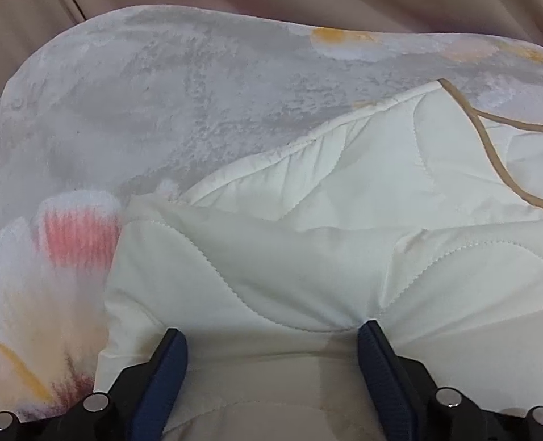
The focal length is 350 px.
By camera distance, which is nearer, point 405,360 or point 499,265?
point 405,360

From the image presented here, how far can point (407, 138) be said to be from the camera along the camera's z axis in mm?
147

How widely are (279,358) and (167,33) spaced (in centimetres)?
28.9

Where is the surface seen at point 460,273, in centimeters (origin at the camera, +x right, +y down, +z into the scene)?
(6.7, 1.8, 11.0)

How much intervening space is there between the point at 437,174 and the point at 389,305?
66 mm

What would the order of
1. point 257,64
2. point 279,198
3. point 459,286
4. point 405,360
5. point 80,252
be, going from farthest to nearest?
1. point 257,64
2. point 80,252
3. point 279,198
4. point 459,286
5. point 405,360

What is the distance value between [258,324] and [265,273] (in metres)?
0.020

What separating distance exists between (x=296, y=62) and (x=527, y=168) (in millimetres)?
200

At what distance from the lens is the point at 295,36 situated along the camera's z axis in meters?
0.296

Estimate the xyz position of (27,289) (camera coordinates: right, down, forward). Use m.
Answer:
(-0.137, 0.036, 0.159)

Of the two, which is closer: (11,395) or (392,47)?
(11,395)

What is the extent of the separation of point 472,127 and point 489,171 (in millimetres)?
25

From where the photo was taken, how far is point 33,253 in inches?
6.80

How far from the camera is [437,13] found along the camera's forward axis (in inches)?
11.38

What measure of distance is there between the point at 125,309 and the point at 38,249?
10.4 centimetres

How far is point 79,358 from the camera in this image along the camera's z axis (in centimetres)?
13.4

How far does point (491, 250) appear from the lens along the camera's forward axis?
112mm

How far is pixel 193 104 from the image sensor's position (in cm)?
24.3

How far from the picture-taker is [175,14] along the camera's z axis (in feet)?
0.936

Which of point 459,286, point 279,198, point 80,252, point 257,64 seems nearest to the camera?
point 459,286

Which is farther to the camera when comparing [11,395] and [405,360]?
[11,395]

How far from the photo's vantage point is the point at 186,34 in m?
0.279

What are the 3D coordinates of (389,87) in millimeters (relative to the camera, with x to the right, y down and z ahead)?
(90, -103, 243)
